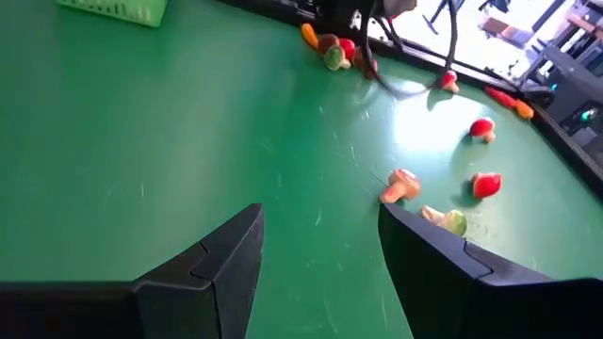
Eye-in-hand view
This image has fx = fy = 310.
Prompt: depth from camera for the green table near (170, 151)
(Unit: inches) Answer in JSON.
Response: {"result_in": 8.6}

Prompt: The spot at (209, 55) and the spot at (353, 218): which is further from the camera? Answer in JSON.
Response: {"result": "spot at (209, 55)"}

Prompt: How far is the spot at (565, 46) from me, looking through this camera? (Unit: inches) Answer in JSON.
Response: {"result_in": 120.3}

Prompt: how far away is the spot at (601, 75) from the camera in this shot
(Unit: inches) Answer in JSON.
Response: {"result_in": 105.3}

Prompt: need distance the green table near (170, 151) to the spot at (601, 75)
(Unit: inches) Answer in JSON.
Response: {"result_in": 148.5}

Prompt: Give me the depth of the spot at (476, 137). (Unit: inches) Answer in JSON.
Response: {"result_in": 15.7}

